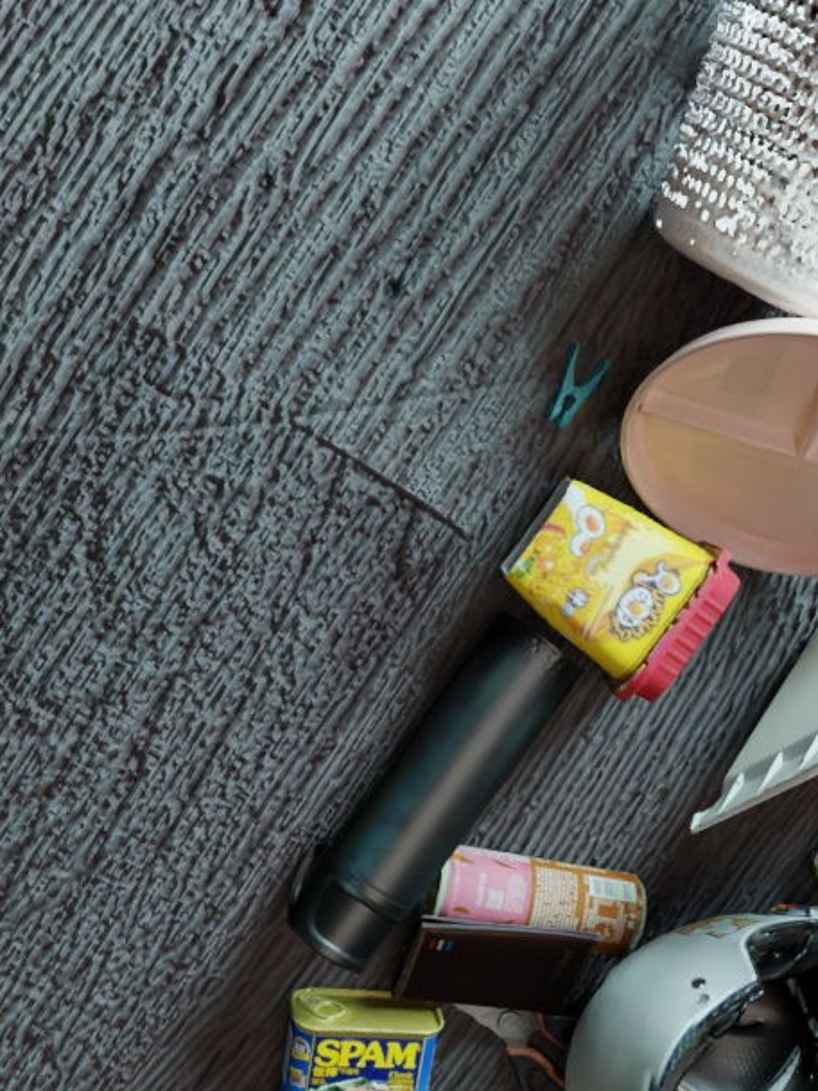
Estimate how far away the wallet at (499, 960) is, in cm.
109.8
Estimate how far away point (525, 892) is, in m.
1.08
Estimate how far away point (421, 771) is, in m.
1.03
